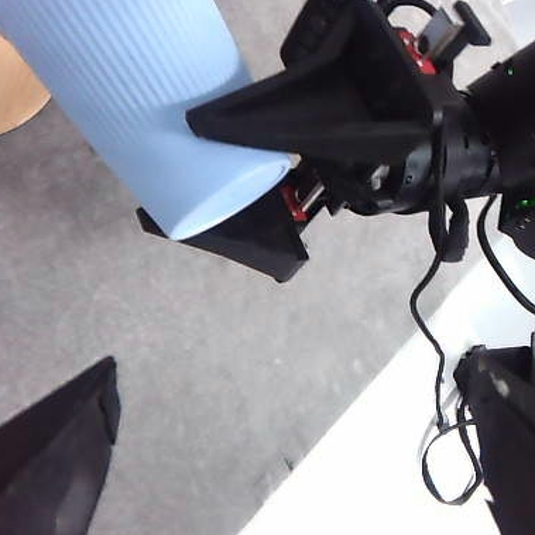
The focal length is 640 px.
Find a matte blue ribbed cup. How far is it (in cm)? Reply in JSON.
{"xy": [102, 3], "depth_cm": 19.4}
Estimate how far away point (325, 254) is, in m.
0.521
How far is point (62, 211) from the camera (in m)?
0.378
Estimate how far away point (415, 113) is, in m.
0.236
